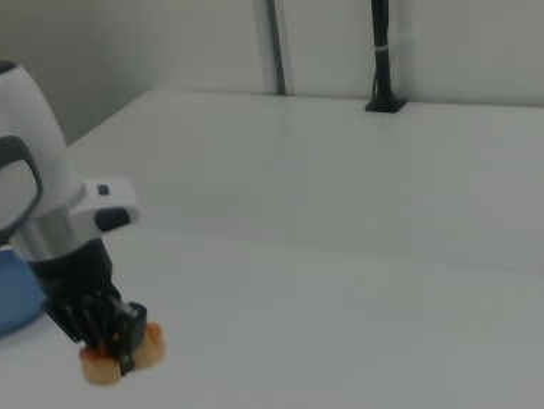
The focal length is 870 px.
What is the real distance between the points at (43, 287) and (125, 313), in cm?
8.4
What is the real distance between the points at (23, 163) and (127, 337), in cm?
23.0
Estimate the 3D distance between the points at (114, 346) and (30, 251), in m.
0.151
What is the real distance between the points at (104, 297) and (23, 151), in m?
0.186
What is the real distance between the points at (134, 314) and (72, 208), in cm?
13.0
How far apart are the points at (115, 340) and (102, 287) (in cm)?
7.8
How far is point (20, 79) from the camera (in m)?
0.758
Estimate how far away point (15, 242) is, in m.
0.830
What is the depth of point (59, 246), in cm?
82.6
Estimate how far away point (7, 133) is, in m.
0.749
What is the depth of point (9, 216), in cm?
73.6
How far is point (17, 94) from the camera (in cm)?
75.4
